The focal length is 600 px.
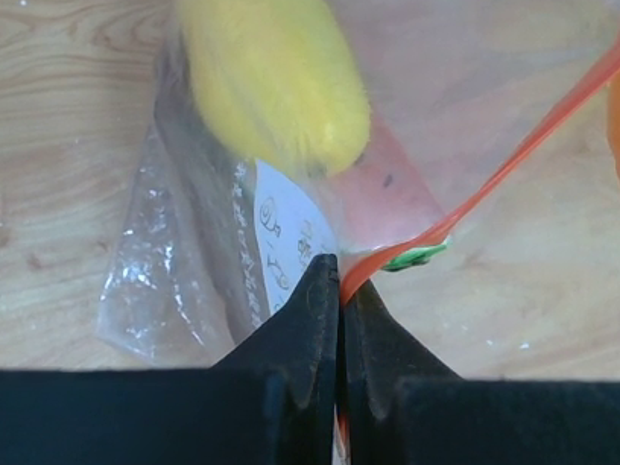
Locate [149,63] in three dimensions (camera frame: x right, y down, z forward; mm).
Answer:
(-89, -95, 332)

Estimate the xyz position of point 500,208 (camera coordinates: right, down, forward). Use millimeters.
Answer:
(125, -16, 382)

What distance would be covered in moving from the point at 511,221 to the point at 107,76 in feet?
0.86

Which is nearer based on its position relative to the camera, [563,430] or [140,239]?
[563,430]

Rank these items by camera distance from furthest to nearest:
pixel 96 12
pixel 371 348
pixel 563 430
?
pixel 96 12
pixel 371 348
pixel 563 430

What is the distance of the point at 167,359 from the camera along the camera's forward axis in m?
0.34

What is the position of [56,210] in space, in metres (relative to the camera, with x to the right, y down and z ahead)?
(-0.137, -0.012, 0.328)

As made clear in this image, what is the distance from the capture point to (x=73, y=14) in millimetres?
322

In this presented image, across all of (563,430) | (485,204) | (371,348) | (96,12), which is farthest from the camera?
(485,204)

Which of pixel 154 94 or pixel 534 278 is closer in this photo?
pixel 154 94

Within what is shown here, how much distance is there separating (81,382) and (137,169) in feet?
1.03

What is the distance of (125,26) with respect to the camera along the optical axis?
328 mm

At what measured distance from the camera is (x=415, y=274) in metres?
0.37

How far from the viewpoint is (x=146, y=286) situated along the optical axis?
0.34 m

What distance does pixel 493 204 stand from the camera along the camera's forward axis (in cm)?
38.1

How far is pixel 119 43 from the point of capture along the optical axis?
328 mm

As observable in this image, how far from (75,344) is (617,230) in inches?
13.99

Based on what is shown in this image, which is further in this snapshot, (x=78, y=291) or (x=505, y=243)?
(x=505, y=243)

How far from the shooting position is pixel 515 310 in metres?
0.39

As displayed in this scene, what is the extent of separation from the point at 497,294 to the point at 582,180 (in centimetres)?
9.9

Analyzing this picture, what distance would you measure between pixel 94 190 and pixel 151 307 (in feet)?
0.23

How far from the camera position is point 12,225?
0.32 m

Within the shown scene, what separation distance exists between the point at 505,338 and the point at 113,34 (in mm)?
304
